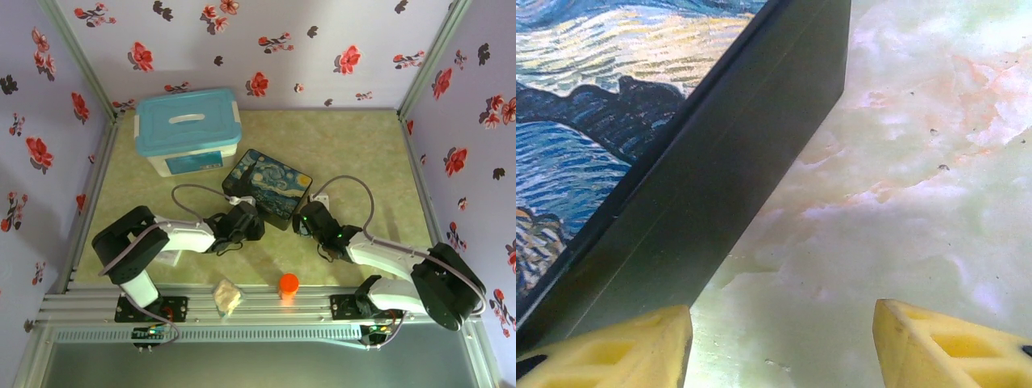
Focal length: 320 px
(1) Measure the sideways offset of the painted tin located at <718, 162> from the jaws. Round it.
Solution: Left 0.02m
